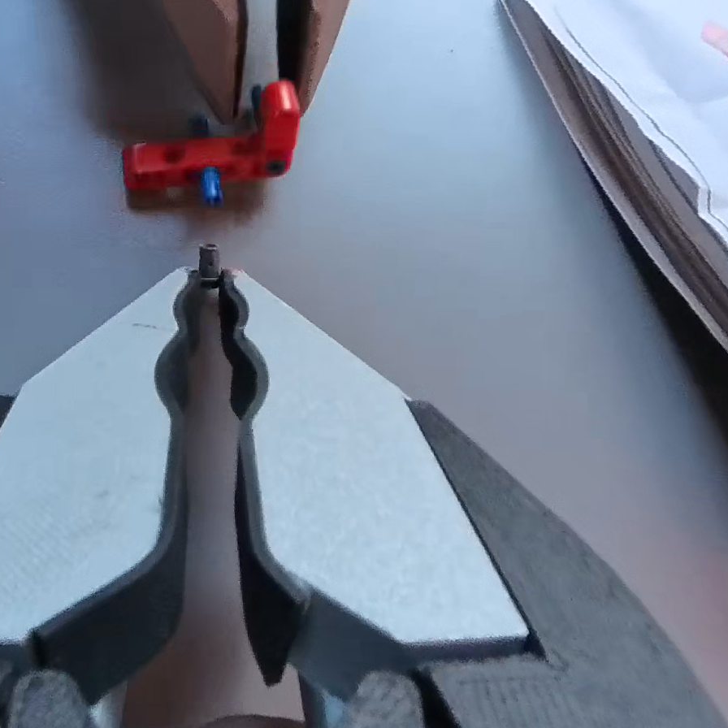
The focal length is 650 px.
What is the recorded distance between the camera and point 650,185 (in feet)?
0.603

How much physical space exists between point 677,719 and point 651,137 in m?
0.144

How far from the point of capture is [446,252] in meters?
0.173

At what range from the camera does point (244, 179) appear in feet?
0.520

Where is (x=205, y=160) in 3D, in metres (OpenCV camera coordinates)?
(-0.038, -0.047, 0.145)

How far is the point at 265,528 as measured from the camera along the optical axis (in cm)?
7.6

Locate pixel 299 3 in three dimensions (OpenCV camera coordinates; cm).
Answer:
(-1.5, -7.7, 13.7)

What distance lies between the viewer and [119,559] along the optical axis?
68mm

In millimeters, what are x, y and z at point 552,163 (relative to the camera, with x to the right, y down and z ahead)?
(46, -54, 188)

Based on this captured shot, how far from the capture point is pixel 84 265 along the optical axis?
0.143 meters

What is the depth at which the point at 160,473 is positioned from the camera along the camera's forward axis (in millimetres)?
80

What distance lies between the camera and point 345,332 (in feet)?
0.527

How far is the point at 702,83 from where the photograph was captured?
196mm
